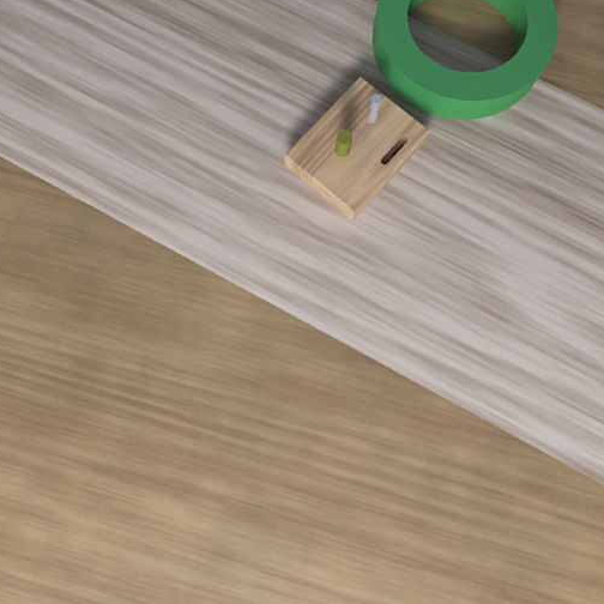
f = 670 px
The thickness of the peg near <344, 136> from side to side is 0.9 cm.
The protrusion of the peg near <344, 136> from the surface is 1.8 cm.
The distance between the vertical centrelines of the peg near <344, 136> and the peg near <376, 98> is 2.8 cm.
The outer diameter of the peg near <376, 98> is 0.6 cm.
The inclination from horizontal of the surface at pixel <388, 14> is 0 degrees.
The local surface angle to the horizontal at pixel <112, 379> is 0 degrees.
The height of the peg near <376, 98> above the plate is 2.5 cm.
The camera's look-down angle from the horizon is 78 degrees.
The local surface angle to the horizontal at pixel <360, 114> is 0 degrees.
